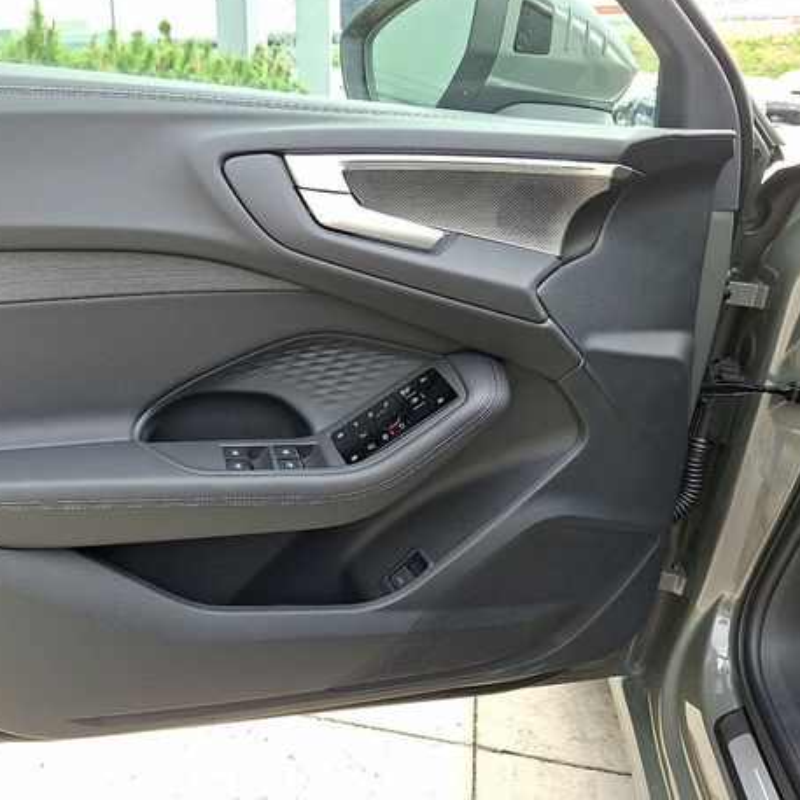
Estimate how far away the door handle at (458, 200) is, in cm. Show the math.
Opposite edges: (283, 159), (631, 174)
Physical size ≈ 32.3 cm
Size in pixels = √((631 - 283)² + (174 - 159)²) = 348 px
Focal length ≈ 810 px
Distance = focal length × physical size / size in pixels = 810 × 32.3 / 348 = 75.2 cm
